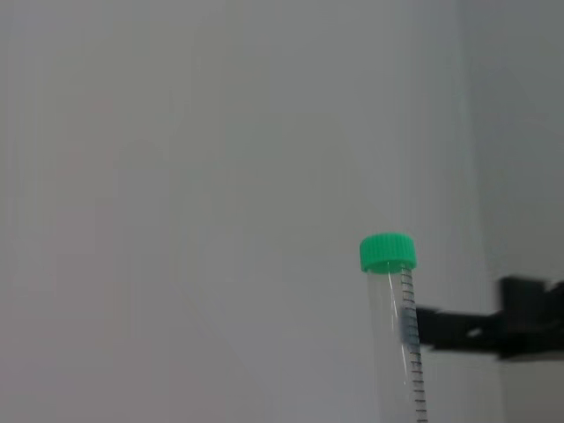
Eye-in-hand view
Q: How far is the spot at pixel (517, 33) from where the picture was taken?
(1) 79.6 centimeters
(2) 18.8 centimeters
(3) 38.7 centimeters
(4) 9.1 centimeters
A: 1
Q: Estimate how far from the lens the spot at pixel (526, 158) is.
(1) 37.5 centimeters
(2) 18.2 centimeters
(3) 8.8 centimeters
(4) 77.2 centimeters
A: 4
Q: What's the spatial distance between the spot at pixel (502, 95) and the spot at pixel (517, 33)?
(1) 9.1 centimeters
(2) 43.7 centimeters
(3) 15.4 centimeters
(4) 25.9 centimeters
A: 1
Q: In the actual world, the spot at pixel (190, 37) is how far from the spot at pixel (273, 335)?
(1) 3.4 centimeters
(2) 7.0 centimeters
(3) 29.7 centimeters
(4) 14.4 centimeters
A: 3
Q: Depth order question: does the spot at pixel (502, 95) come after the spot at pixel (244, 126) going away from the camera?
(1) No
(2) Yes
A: 2
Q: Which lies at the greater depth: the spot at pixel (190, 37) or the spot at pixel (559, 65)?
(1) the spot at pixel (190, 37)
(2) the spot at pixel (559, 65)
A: 2
